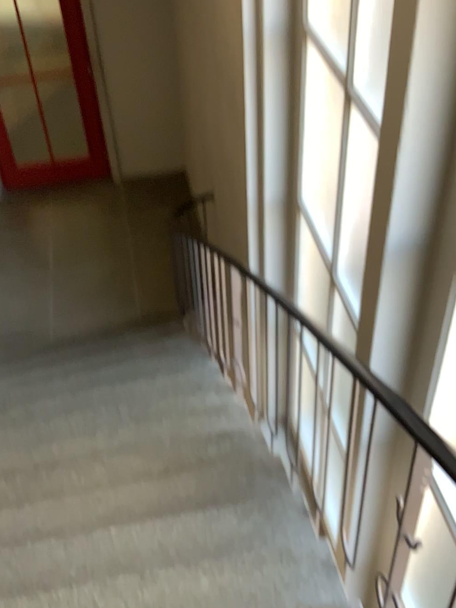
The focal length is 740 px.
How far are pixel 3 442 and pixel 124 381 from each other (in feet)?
3.16

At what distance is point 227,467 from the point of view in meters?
3.24

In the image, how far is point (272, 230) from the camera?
3.93 m

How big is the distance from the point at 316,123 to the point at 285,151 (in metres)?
0.20

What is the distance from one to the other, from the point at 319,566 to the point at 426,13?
1.72 metres

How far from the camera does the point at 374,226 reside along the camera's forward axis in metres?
2.20

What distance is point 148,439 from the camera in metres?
3.66

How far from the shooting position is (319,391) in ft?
8.08

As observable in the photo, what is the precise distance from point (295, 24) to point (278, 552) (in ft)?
7.36

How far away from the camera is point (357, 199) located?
253 cm

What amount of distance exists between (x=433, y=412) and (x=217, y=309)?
1.94m

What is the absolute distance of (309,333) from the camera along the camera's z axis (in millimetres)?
2378

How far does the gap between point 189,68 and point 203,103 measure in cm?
31

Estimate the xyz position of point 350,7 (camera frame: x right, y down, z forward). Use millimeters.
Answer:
(523, -1265, 3233)

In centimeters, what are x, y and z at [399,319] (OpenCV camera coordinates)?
(54, 5, 237)

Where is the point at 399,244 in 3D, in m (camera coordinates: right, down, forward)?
(0.50, -0.17, 2.18)

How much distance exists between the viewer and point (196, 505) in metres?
2.96

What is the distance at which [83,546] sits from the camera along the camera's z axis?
274cm
